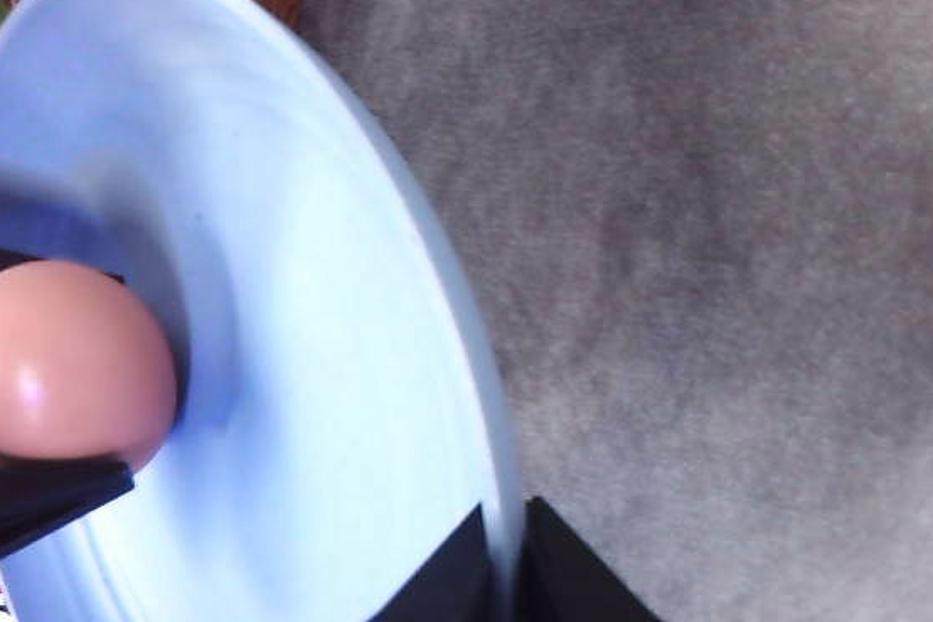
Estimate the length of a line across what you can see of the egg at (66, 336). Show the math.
True span ≈ 4.4 cm
Opposite edges: (66, 262), (66, 457)
Span in the image = 457 - 262 = 195 px
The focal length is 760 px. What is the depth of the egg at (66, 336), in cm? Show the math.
Distance = focal length * true span / span in the image = 760 * 4.4 / 195 = 17.1 cm
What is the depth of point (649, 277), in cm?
20.5
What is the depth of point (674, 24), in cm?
20.3
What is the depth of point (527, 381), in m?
0.228
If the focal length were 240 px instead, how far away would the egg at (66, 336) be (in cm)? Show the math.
Distance = focal length * true span / span in the image = 240 * 4.4 / 195 = 5.4 cm
